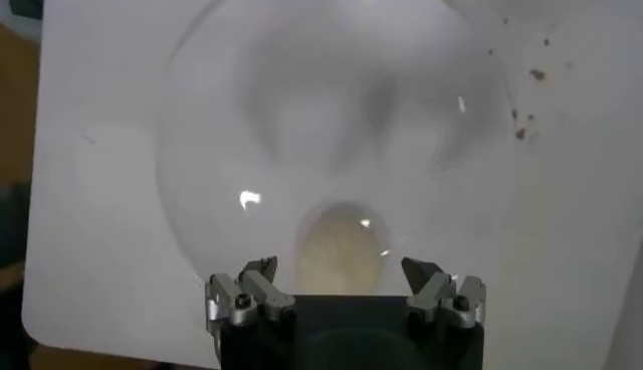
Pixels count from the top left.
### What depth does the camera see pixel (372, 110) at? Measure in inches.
11.9 in.

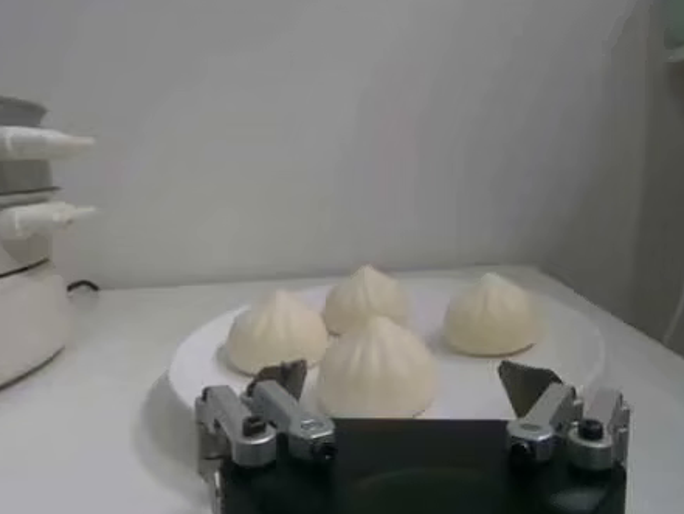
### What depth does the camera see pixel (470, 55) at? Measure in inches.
26.6 in.

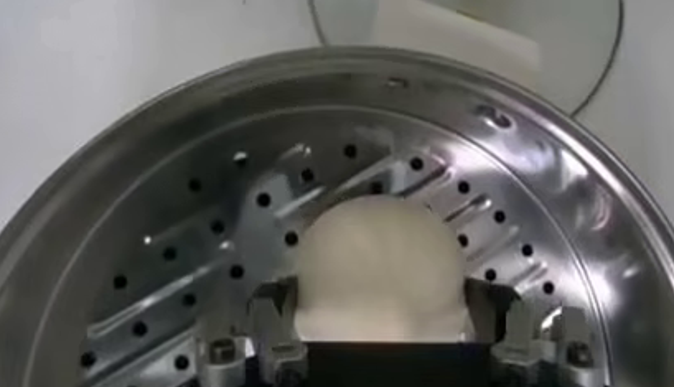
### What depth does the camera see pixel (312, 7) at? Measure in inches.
16.6 in.

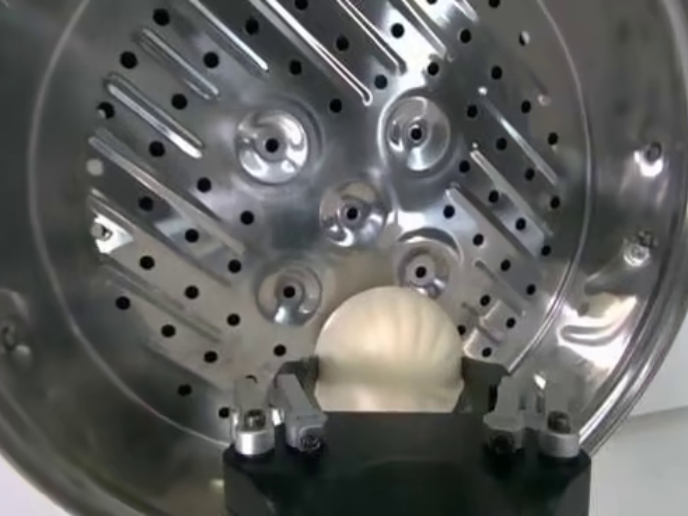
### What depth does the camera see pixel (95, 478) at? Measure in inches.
7.3 in.

